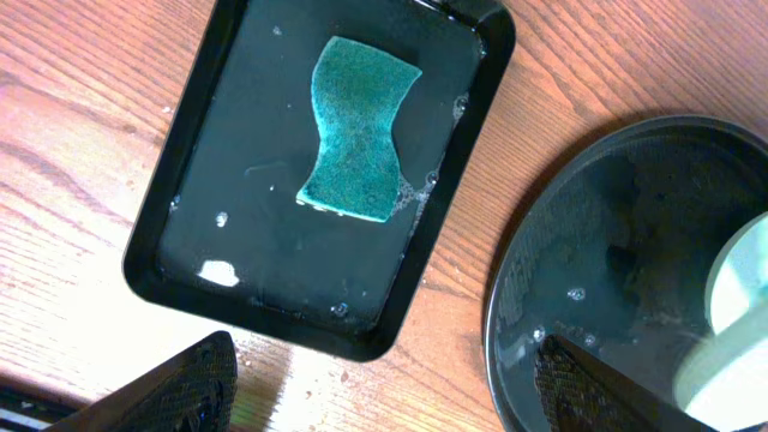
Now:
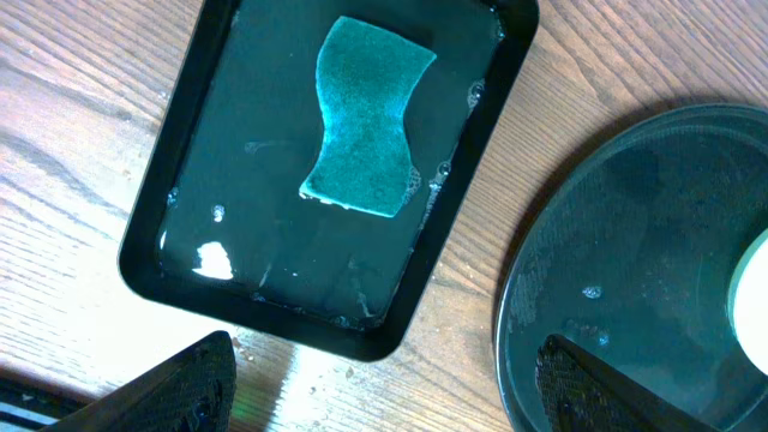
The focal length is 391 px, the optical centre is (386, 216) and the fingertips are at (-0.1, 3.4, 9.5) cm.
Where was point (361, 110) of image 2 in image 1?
[354, 122]
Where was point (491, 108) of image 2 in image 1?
[474, 120]
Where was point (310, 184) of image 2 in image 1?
[306, 191]
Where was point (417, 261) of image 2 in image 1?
[407, 265]
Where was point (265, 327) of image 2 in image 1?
[264, 329]
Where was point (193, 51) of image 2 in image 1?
[197, 68]
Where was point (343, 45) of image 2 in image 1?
[336, 62]
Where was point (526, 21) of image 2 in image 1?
[503, 39]
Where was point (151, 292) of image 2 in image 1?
[154, 296]
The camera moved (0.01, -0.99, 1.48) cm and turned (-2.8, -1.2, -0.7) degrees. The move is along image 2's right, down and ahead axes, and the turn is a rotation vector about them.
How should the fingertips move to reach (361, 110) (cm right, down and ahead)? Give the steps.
Same point in image 1: (354, 122)
Lens distortion: small
With the camera's turn undone = (354, 122) rotated by (2.8, 1.2, 0.7) degrees = (363, 101)
Disparity in y = 101 - 110 = -9 px, too small to triangulate
Depth by eye ≈ 24.7 cm
Right of the camera = (x - centre x) * depth / focal length = (361 - 386) * 24.7 / 391 = -1.6 cm
Down from the camera = (y - centre y) * depth / focal length = (110 - 216) * 24.7 / 391 = -6.7 cm
Offset = (right, down, depth) - fingertips = (-1.6, -6.7, 24.7) - (-0.1, 3.4, 9.5) = (-1.5, -10.1, 15.2) cm
Between the fingers? no
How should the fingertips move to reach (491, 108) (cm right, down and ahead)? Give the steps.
Same point in image 1: (474, 120)
Lens distortion: small
With the camera's turn undone = (474, 120) rotated by (2.8, 1.2, 0.7) degrees = (485, 100)
Disparity in y = 100 - 108 = -8 px, too small to triangulate
Depth by eye ≈ 26.4 cm
Right of the camera = (x - centre x) * depth / focal length = (491 - 386) * 26.4 / 391 = 7.1 cm
Down from the camera = (y - centre y) * depth / focal length = (108 - 216) * 26.4 / 391 = -7.3 cm
Offset = (right, down, depth) - fingertips = (7.1, -7.3, 26.4) - (-0.1, 3.4, 9.5) = (7.2, -10.7, 16.9) cm
Between the fingers? no
